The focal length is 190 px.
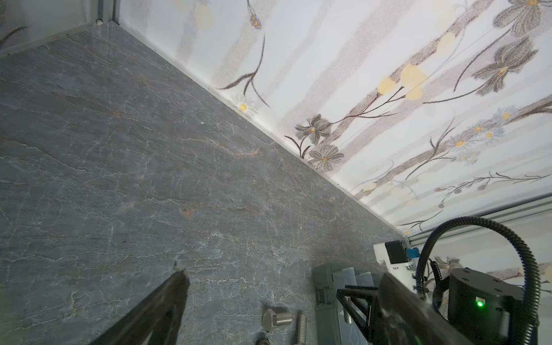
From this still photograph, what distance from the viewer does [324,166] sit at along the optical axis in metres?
0.620

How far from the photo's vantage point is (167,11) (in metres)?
0.380

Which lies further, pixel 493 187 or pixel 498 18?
pixel 493 187

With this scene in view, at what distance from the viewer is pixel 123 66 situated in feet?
1.104

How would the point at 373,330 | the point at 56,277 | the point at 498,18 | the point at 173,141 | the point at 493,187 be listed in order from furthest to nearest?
the point at 493,187 → the point at 498,18 → the point at 173,141 → the point at 373,330 → the point at 56,277

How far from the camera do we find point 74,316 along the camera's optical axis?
0.186m

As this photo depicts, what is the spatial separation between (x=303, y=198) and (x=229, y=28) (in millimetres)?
384

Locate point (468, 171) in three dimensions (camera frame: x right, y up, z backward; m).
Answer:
(0.578, -0.003, -0.592)

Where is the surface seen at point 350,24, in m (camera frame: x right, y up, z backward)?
(0.136, 0.266, -0.374)

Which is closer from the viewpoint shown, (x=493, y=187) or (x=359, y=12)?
(x=359, y=12)

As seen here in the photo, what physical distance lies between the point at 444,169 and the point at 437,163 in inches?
1.56

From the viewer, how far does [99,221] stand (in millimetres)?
227

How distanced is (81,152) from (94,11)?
29.0 cm

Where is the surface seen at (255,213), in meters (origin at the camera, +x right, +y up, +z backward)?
(-0.048, -0.077, -0.371)

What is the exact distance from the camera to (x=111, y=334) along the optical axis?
0.202ft

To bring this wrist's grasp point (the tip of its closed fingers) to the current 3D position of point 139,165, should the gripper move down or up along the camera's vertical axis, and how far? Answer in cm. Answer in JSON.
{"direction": "up", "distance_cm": 5.7}

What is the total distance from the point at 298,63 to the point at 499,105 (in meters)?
0.490

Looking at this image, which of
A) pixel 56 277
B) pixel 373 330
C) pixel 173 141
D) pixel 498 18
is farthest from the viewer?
pixel 498 18

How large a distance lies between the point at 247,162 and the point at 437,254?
82.8 centimetres

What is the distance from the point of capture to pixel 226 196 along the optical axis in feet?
1.143

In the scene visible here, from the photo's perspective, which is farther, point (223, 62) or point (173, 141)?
point (223, 62)

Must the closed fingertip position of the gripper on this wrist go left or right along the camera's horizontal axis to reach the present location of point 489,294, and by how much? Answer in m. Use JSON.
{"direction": "right", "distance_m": 0.216}

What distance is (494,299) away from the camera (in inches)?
7.72

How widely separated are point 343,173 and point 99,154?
0.588 metres

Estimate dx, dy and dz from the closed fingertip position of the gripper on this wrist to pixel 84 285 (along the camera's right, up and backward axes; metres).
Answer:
(-0.202, -0.060, -0.103)

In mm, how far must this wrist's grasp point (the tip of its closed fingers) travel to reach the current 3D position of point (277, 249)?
284

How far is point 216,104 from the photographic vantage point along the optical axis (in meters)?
0.437
